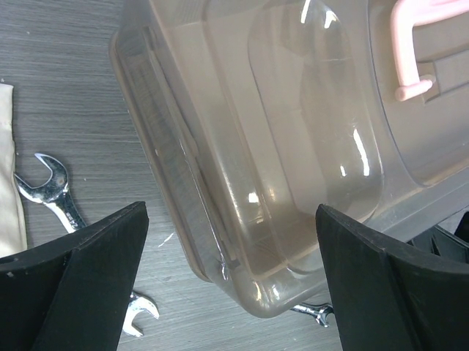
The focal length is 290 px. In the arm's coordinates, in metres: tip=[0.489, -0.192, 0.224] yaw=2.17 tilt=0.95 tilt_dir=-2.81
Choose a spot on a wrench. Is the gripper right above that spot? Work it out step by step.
Wrench: at (53, 194)
Where the gripper would land: (230, 209)
Gap right in the image ≈ -0.121 m
Gap up in the image ≈ 0.000 m
Image right, in the arm's axes = (cos(yaw), sin(yaw)) = (cos(2.17), sin(2.17)) = (-0.564, 0.826)
Image up, in the arm's axes = (-sin(yaw), cos(yaw)) = (-0.826, -0.564)
Move = gap right × image right + gap up × image up = -0.121 × (-0.564, 0.826) + 0.000 × (-0.826, -0.564) = (0.068, -0.100) m
New position = tip + move = (0.489, -0.192) + (0.068, -0.100) = (0.557, -0.292) m
Distance to move = √(0.068² + (-0.100)²) = 0.121 m
Lined up (within 0.02 m)? 0.121 ≥ 0.02, so no
